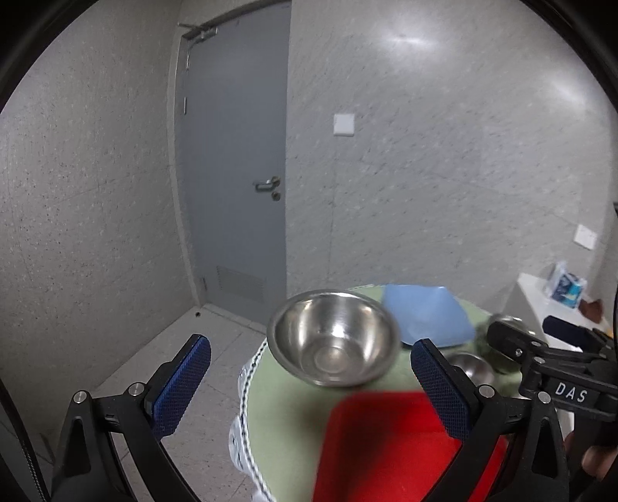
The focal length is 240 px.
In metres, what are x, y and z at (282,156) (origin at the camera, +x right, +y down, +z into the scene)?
(-0.114, -0.458, 0.912)

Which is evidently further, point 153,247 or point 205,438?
point 153,247

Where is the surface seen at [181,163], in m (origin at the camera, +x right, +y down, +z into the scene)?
(-0.759, -0.617, 1.185)

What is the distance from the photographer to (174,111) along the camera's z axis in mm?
1047

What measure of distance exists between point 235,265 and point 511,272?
135.4cm

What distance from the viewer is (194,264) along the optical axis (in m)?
1.535

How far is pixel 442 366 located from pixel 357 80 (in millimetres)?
865

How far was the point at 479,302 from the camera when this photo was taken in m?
0.764

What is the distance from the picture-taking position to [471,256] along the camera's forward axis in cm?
72.0

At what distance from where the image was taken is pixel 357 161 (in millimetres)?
761

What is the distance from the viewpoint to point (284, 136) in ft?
2.845

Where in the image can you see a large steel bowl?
(334,338)

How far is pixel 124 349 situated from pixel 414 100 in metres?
2.063

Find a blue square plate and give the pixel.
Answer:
[425,319]

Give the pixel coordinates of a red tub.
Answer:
[394, 444]

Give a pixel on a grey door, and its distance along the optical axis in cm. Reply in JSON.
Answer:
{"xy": [236, 174], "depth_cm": 105.5}

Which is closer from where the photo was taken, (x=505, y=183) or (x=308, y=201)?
(x=505, y=183)

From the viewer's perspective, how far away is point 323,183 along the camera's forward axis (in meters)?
0.848

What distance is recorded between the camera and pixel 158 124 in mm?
1102

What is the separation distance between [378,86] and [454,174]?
1.252 ft

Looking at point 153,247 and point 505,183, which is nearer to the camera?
point 505,183
